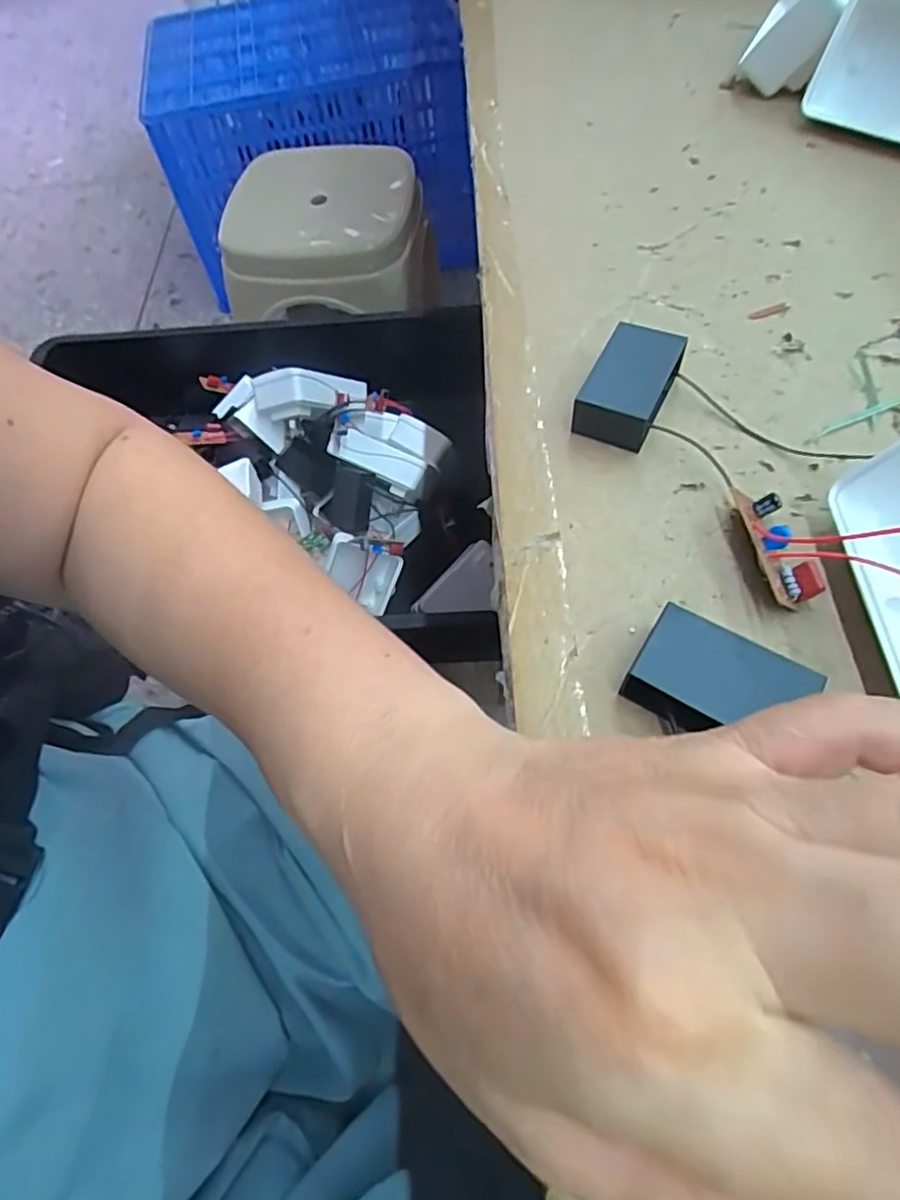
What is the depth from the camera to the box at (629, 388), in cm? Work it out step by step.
Edges: (654, 329), (598, 441)
Actual span parallel to the image plane ≈ 4.9 cm
Span in pixels = √((654 − 598)² + (441 − 329)²) = 125 px
Focal length ≈ 640 px
Depth = focal length × actual span ÷ span in pixels = 640 × 4.9 ÷ 125 = 25.1 cm
